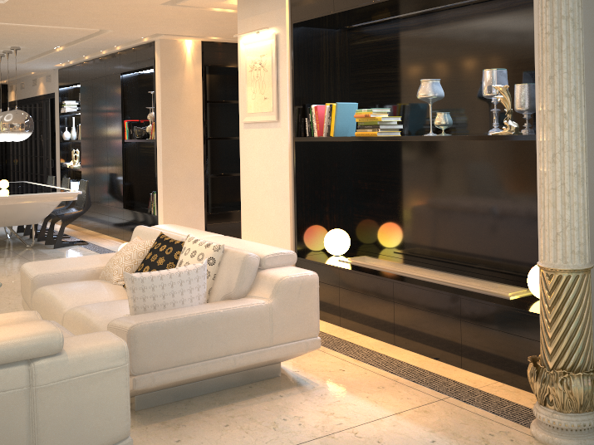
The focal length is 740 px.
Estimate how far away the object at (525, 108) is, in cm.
445.7
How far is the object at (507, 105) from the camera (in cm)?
427.8
